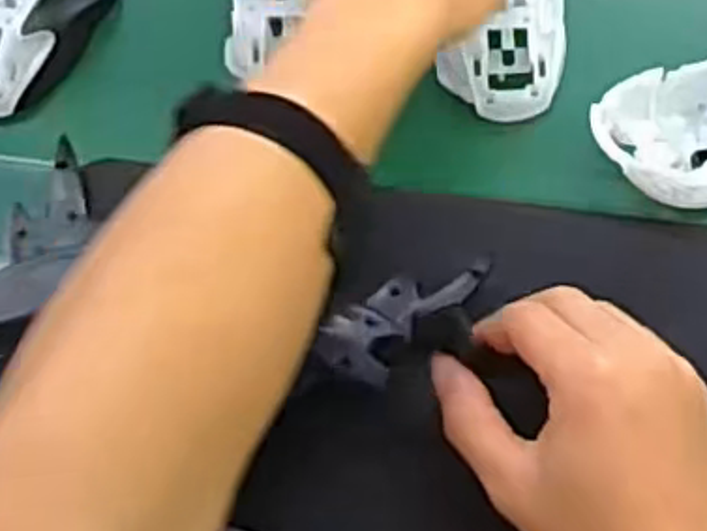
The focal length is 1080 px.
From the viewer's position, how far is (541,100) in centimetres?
53.7

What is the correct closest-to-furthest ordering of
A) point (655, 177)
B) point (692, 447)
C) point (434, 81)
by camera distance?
point (692, 447)
point (655, 177)
point (434, 81)

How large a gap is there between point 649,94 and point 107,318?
0.308 metres

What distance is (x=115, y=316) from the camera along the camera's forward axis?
0.289 m

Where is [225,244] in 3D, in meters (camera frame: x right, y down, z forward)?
(-0.034, -0.006, 0.303)

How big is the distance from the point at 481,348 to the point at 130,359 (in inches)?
6.31

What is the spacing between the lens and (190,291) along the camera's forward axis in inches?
11.56

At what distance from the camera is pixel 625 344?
0.372 metres

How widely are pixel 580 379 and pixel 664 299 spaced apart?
139 millimetres

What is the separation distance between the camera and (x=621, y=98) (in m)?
0.484

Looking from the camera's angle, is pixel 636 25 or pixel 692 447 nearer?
pixel 692 447

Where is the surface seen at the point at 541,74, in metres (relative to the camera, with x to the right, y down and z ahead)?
(0.095, -0.097, 0.537)

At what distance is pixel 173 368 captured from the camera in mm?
285

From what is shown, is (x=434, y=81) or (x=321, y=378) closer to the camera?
(x=321, y=378)

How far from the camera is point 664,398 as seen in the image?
364mm

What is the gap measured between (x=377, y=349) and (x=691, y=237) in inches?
5.96

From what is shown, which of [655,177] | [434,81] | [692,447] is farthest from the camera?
[434,81]

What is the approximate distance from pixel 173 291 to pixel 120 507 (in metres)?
0.055

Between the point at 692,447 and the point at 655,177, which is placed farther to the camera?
the point at 655,177

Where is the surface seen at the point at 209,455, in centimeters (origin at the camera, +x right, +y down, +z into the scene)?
(-3.6, 4.9, 29.3)

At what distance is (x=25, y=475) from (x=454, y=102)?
0.338 metres

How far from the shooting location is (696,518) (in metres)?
0.357

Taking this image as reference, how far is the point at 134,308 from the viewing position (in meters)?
0.290
